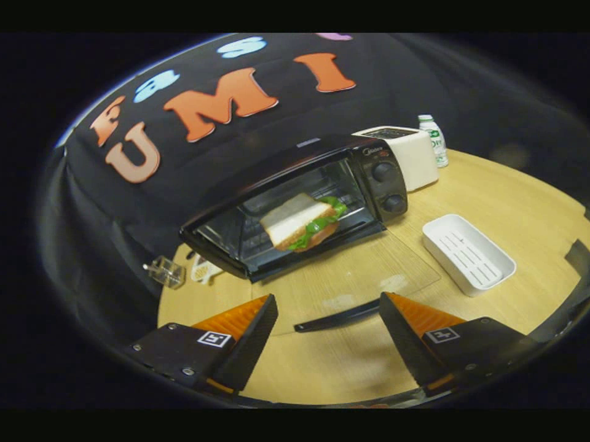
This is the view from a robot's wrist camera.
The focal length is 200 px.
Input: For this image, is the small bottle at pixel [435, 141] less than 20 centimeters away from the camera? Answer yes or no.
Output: No.
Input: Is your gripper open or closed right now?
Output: It is open.
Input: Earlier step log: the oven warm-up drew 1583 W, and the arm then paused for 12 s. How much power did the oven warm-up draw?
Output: The oven warm-up drew 1583 W.
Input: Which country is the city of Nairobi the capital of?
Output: Nairobi is the capital of Kenya.
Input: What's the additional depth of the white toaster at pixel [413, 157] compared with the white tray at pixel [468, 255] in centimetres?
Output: Around 13.2 centimeters deeper.
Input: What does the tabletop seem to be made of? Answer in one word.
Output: Wood
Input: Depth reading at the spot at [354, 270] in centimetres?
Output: The camera is 30.8 centimeters from the spot at [354, 270].
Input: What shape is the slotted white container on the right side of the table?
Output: It is a rectangle with rounded corners.
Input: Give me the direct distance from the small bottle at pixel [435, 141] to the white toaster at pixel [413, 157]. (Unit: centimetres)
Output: ~14.8 centimeters
